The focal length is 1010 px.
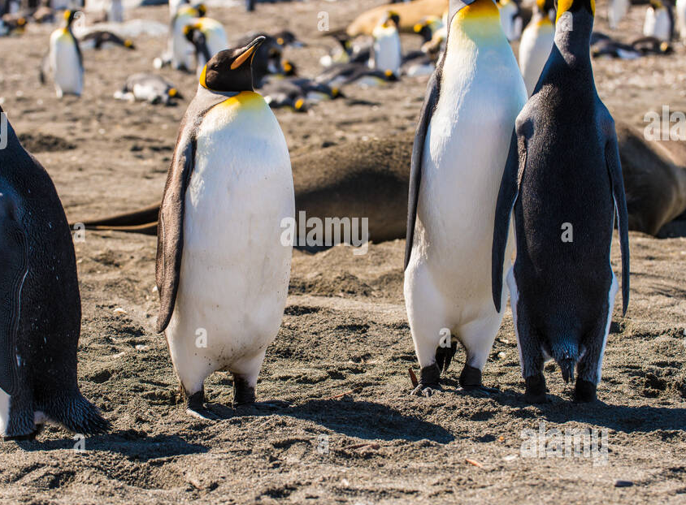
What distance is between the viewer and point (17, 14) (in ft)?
77.5

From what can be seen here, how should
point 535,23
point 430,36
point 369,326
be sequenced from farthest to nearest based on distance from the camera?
point 430,36, point 535,23, point 369,326

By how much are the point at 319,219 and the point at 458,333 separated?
247 centimetres

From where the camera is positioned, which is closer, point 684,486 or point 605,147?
point 684,486

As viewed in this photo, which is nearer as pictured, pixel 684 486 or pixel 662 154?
pixel 684 486

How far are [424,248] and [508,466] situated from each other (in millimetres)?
1264

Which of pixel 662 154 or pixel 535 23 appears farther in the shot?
pixel 535 23

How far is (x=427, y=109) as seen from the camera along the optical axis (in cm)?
462

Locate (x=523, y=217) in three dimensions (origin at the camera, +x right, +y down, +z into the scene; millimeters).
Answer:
(752, -144, 4241)

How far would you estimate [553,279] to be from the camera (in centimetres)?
418

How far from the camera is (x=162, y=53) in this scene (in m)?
17.8

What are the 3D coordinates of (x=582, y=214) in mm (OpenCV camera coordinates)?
(985, -155, 4183)

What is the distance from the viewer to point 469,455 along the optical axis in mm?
3692

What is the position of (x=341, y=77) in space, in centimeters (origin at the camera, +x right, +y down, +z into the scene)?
(-2, -240, 1387)

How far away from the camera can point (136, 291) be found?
19.7 feet

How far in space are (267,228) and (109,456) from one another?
1175mm

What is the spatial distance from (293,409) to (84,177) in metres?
5.01

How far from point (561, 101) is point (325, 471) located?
6.05 feet

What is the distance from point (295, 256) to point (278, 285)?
233 centimetres

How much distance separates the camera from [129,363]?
4898 mm

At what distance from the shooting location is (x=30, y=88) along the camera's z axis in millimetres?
14067

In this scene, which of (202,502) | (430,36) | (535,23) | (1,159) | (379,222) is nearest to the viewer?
(202,502)

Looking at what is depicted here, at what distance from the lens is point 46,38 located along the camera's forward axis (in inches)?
781
